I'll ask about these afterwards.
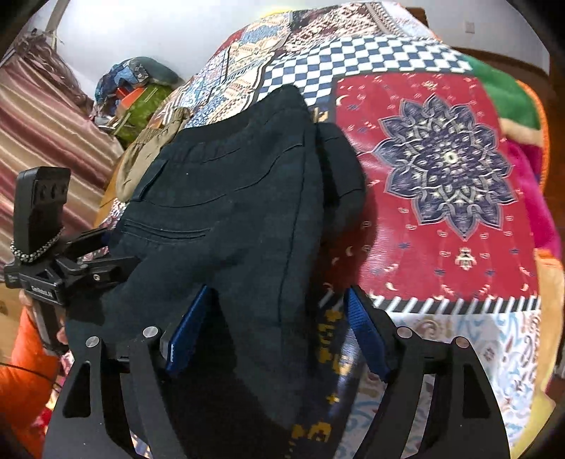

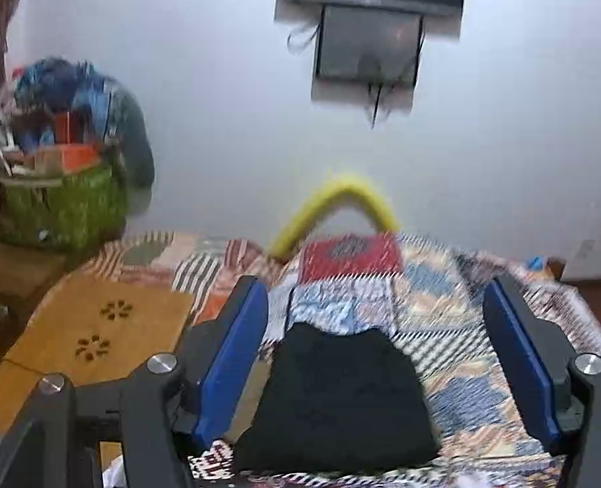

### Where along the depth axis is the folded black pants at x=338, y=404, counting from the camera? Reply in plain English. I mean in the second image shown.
The camera is 51.5 cm from the folded black pants at x=338, y=404.

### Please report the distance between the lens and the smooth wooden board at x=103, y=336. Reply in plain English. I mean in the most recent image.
Roughly 75.0 cm.

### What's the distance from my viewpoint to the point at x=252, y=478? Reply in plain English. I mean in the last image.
It's 44.1 cm away.

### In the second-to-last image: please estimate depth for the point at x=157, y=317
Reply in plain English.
Its depth is about 11.6 cm.

